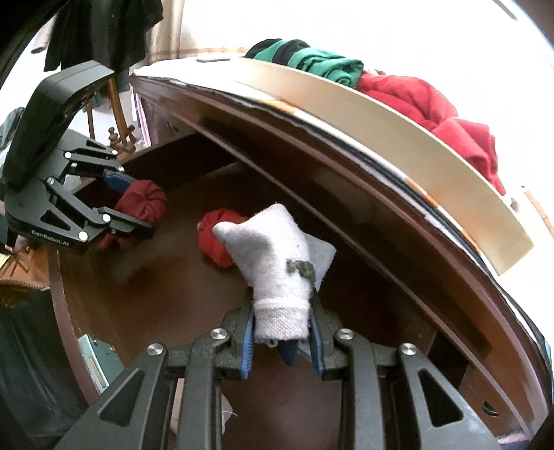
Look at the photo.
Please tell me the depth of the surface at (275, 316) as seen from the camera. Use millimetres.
77 mm
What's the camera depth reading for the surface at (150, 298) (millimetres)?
182 mm
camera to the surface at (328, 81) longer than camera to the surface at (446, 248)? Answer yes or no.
yes
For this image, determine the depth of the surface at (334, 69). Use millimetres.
169 mm
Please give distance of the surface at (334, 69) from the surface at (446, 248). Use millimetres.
210 mm
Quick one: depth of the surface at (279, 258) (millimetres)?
88 mm
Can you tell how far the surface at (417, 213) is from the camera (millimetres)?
79 mm
